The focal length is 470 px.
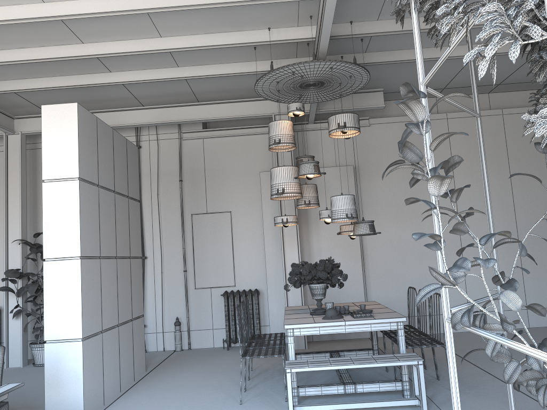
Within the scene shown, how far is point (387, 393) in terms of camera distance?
4.92 m

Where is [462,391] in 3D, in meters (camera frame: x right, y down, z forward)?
(1.92, 1.89, 4.80)

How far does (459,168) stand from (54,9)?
22.1ft

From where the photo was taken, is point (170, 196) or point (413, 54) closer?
point (413, 54)

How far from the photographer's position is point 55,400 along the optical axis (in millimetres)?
4687

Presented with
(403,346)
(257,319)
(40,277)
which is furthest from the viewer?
(40,277)

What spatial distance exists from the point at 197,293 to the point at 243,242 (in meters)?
1.21

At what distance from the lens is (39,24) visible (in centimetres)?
546

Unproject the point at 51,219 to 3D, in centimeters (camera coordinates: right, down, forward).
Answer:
(-230, 15, 489)

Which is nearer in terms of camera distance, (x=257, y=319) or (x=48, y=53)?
(x=48, y=53)

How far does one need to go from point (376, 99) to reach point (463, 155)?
1.94m

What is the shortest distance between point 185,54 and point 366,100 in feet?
10.4

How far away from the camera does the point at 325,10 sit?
4.65 meters

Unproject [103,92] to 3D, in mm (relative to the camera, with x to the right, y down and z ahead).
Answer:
(-2763, -1826, 7692)

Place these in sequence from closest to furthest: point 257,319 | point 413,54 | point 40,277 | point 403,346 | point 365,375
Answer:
point 403,346
point 365,375
point 413,54
point 257,319
point 40,277

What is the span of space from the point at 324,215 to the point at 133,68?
3.54m

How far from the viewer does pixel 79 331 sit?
4755 mm

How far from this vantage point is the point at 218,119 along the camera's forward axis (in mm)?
8030

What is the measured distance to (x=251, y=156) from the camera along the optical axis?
8.59 metres

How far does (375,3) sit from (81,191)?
12.8 ft

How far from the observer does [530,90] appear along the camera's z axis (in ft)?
29.6

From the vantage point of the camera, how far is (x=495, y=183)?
8.39 m

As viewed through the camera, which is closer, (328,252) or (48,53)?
(48,53)
